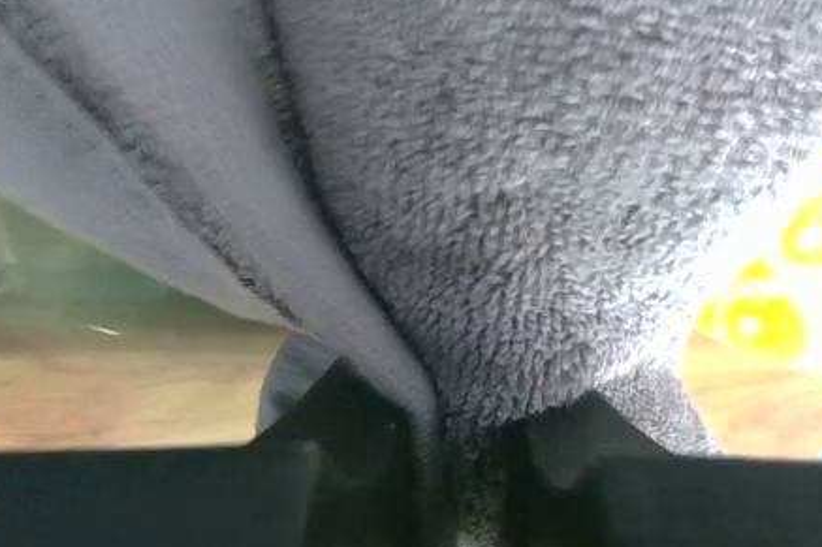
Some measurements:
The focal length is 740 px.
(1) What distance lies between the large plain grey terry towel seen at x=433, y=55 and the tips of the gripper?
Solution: 0.077 m
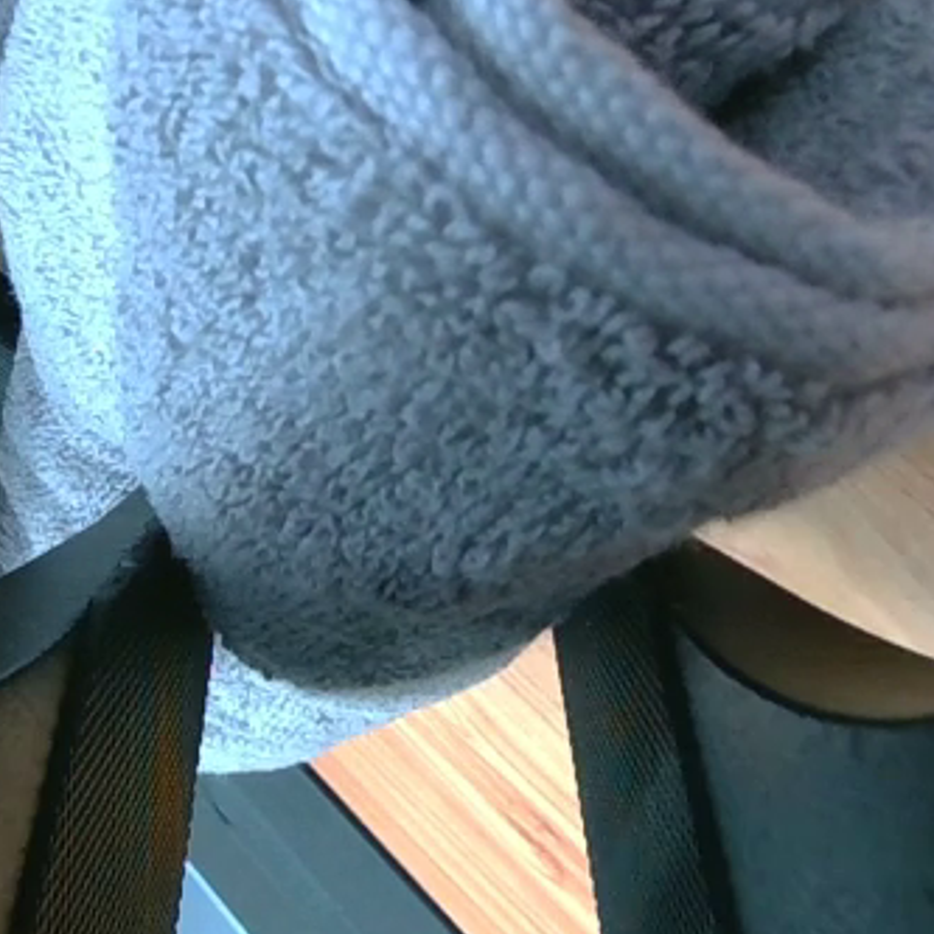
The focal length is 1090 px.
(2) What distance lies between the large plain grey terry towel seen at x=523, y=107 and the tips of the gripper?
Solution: 0.084 m
